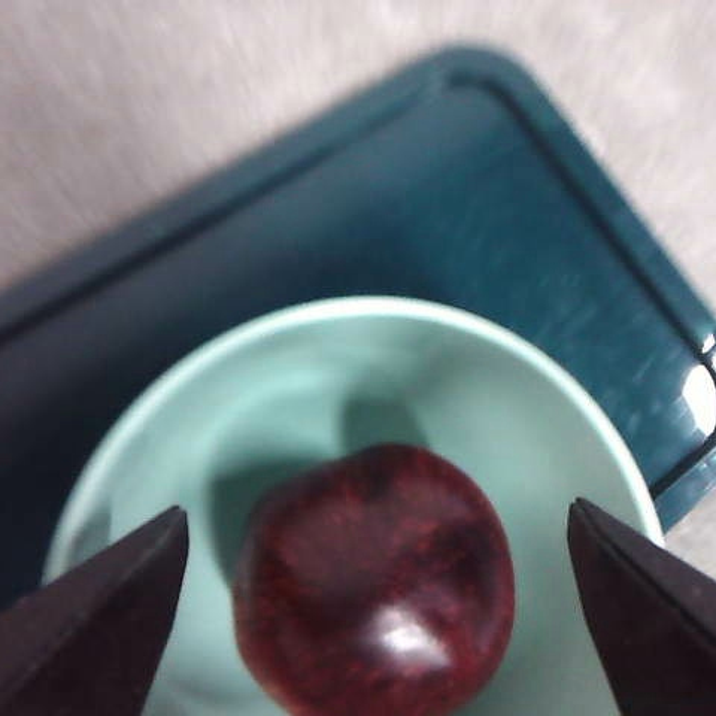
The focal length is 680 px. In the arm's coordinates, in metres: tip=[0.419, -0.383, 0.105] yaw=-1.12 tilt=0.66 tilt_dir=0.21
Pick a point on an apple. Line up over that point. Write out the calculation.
Apple: pixel (375, 592)
Going straight down, the gripper lands at: (373, 525)
Gap right in the image ≈ -0.001 m
Gap up in the image ≈ -0.013 m
Image right, in the arm's axes = (cos(yaw), sin(yaw)) = (cos(-1.12), sin(-1.12)) = (0.436, -0.900)
Image up, in the arm's axes = (-sin(yaw), cos(yaw)) = (0.900, 0.436)
Move = gap right × image right + gap up × image up = -0.001 × (0.436, -0.900) + (-0.013) × (0.900, 0.436) = (-0.012, -0.005) m
Target = tip + move = (0.419, -0.383) + (-0.012, -0.005) = (0.407, -0.388) m
Distance to move = √((-0.012)² + (-0.005)²) = 0.013 m
Lined up before the move (within 0.02 m)? 0.013 < 0.02, so yes
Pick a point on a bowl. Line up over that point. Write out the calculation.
Bowl: pixel (308, 384)
Going straight down, the gripper lands at: (373, 525)
Gap right in the image ≈ -0.011 m
Gap up in the image ≈ 0.040 m
Image right, in the arm's axes = (cos(yaw), sin(yaw)) = (cos(-1.12), sin(-1.12)) = (0.436, -0.900)
Image up, in the arm's axes = (-sin(yaw), cos(yaw)) = (0.900, 0.436)
Move = gap right × image right + gap up × image up = -0.011 × (0.436, -0.900) + 0.040 × (0.900, 0.436) = (0.031, 0.027) m
Target = tip + move = (0.419, -0.383) + (0.031, 0.027) = (0.450, -0.356) m
Distance to move = √(0.031² + 0.027²) = 0.041 m
Lined up before the move (within 0.02 m)? 0.041 ≥ 0.02, so no
